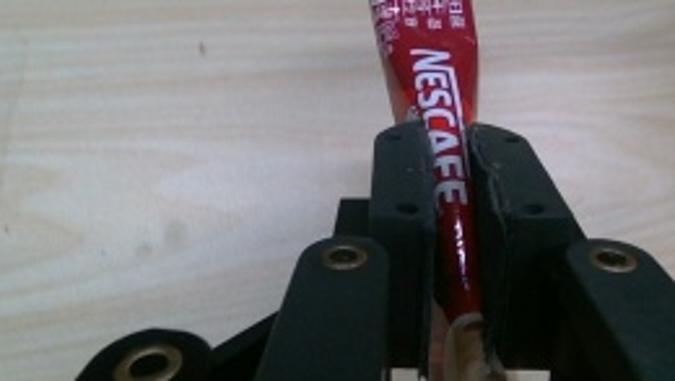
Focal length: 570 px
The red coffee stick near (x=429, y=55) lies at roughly 3.9 in from the camera.
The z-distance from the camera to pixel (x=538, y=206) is 3.0 in.
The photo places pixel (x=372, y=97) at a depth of 7.3 in.
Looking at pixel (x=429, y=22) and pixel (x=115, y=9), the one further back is pixel (x=115, y=9).
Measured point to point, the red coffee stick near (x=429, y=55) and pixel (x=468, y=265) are 1.5 in apart.
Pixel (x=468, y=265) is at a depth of 3.4 in.
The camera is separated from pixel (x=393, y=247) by 3.0 in.
